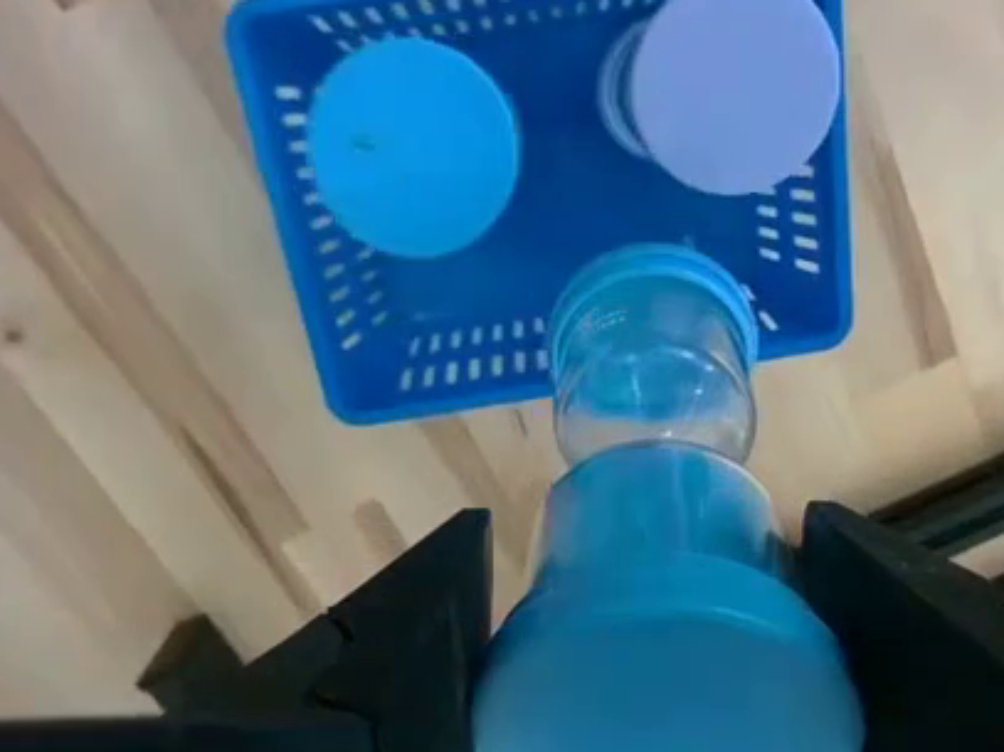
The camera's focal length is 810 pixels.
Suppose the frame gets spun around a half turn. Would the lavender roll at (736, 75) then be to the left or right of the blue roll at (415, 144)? left
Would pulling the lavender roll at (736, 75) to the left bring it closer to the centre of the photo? yes
